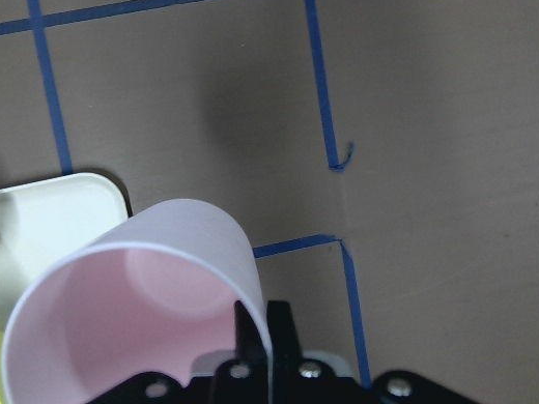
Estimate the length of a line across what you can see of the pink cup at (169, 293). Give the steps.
Real size ≈ 7.6 cm
Endpoints: (8, 324), (257, 277)
Size in pixels = sqrt((257 - 8)^2 + (324 - 277)^2) = 253 px
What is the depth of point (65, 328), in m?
0.167
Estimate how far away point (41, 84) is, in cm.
42.1
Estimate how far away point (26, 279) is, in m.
0.435
